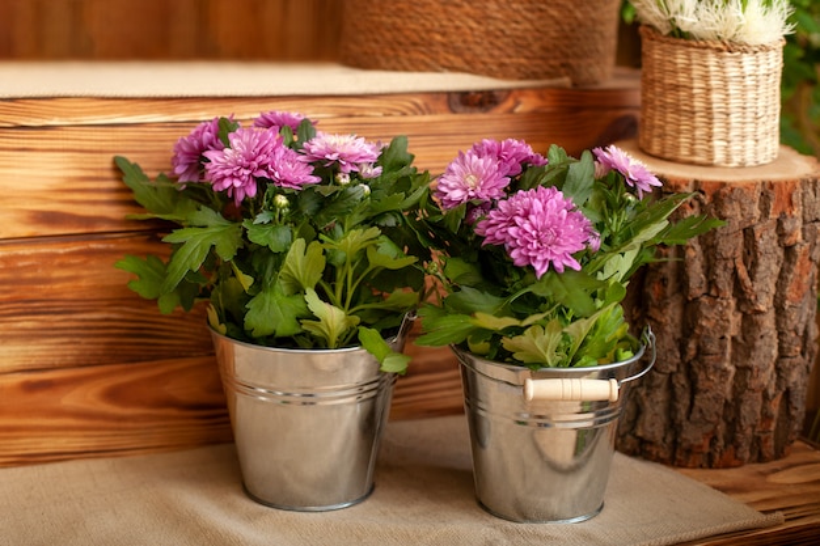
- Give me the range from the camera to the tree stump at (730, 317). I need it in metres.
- Roughly 1.364 m from the viewpoint.
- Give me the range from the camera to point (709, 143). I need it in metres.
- Roughly 1.391 m from the viewpoint.
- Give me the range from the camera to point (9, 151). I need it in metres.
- Roughly 1.322 m from the viewpoint.
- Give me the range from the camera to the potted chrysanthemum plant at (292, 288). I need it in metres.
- Roughly 1.258 m from the viewpoint.
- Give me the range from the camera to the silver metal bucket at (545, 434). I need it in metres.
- Roughly 1.240 m from the viewpoint.
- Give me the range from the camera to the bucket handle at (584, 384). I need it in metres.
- Roughly 1.205 m from the viewpoint.
